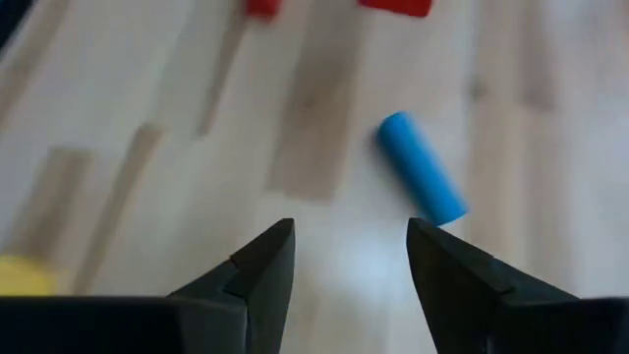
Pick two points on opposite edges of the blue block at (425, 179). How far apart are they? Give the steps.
Real size ≈ 7.6 cm
Edges: (386, 117), (451, 221)
Size in pixels = √((451 - 386)² + (221 - 117)²) = 123 px
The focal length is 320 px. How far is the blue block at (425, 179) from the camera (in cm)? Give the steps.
Distance from the camera = focal length · real size / size in pixels = 320 · 7.6 / 123 = 19.8 cm
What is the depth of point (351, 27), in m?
0.25
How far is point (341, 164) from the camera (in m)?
0.21
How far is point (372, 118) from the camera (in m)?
0.23
